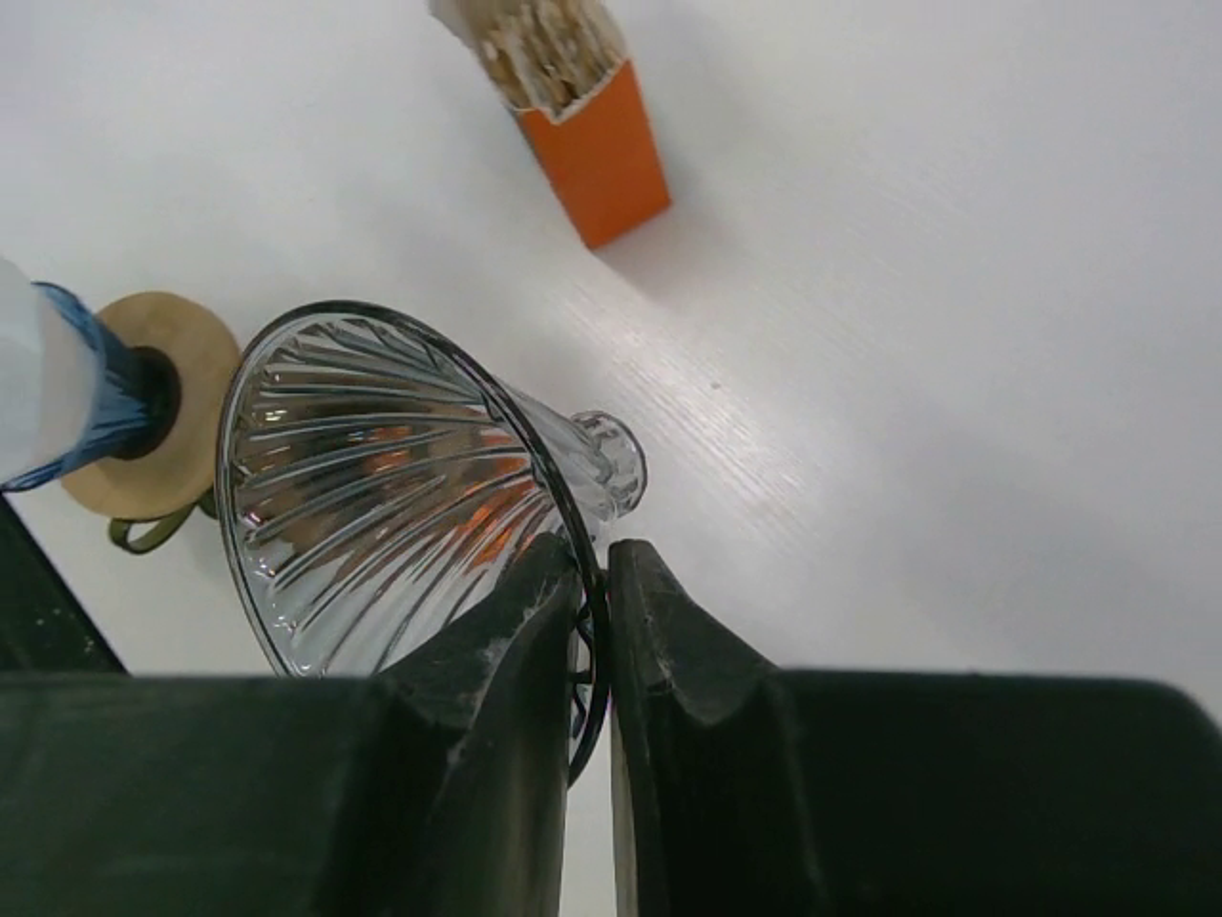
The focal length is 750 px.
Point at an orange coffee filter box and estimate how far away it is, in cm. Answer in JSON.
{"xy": [554, 56], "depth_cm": 32.2}
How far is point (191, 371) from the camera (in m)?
0.379
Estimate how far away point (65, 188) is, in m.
0.550
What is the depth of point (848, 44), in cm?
41.5
